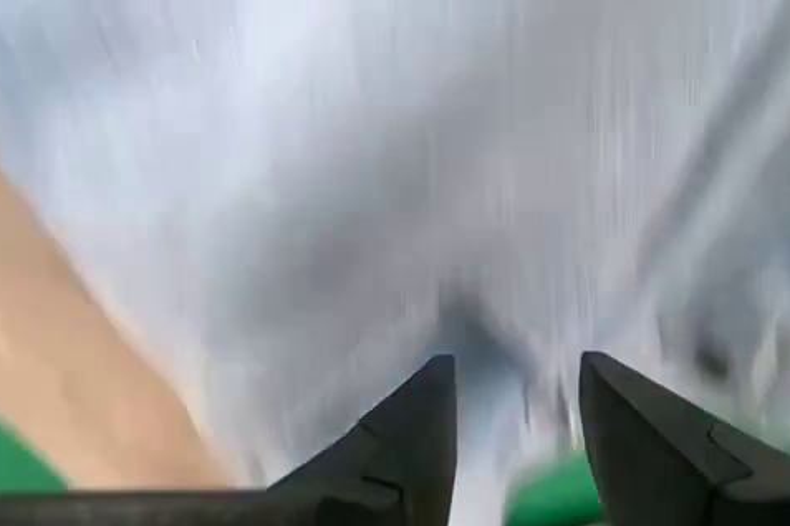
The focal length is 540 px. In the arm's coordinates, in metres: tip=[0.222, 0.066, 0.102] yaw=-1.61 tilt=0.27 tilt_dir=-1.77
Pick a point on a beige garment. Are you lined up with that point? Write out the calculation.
Beige garment: pixel (32, 353)
Spot straight below the gripper: (420, 235)
Gap right in the picture: about -0.133 m
Gap up in the picture: about -0.027 m
Picture right, in the arm's axes = (cos(yaw), sin(yaw)) = (cos(-1.61), sin(-1.61)) = (-0.039, -0.999)
Picture up, in the arm's axes = (-sin(yaw), cos(yaw)) = (0.999, -0.039)
Move = gap right * picture right + gap up * picture up = -0.133 * (-0.039, -0.999) + (-0.027) * (0.999, -0.039) = (-0.022, 0.134) m
New position = tip + move = (0.222, 0.066) + (-0.022, 0.134) = (0.200, 0.200) m
Length of the move = sqrt((-0.022)^2 + 0.134^2) = 0.136 m
Lined up (within 0.02 m)? 0.136 >= 0.02, so no
